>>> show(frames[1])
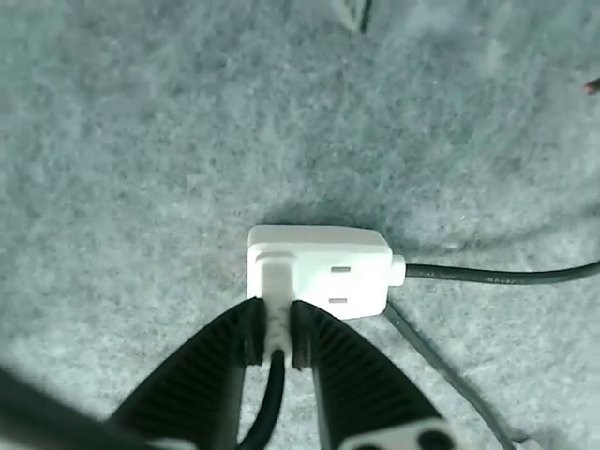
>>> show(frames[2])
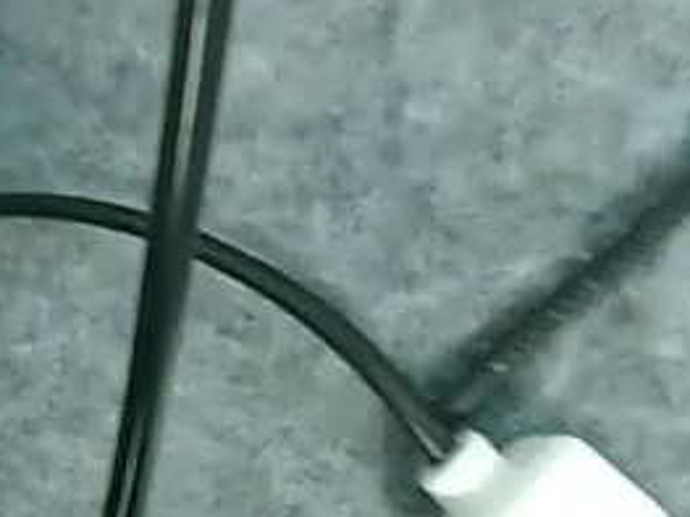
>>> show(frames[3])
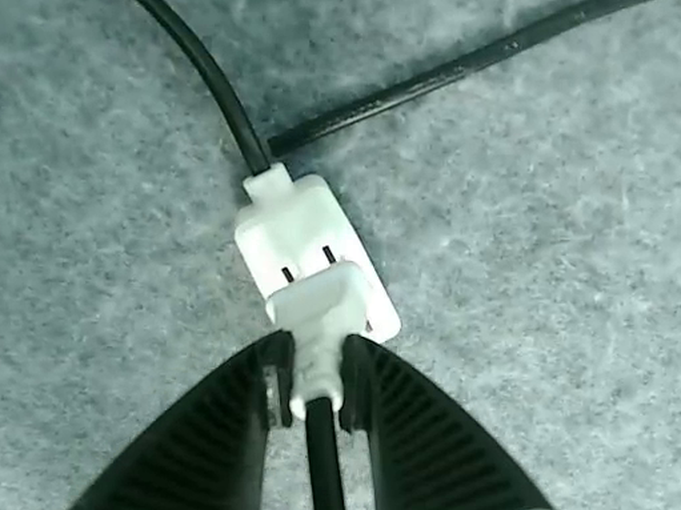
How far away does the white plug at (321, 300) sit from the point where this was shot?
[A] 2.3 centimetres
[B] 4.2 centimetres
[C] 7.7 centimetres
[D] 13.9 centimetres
D
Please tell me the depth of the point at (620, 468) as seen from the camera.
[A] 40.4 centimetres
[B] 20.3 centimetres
B
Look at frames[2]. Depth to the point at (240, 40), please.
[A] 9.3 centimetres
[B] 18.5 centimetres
B
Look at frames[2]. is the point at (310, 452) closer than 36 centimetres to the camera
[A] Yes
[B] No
A
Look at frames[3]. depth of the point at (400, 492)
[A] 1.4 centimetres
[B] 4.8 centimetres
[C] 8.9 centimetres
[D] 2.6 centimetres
C
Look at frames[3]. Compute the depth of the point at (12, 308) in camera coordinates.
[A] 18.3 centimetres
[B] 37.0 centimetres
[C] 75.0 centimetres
A
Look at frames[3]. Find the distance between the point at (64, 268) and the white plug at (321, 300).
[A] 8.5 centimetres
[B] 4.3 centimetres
A
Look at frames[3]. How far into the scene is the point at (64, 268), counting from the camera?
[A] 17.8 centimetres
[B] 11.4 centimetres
A
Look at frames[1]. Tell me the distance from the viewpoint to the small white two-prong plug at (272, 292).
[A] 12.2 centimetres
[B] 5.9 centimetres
A
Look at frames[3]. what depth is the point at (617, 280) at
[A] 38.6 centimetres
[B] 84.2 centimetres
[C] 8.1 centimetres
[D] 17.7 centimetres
D
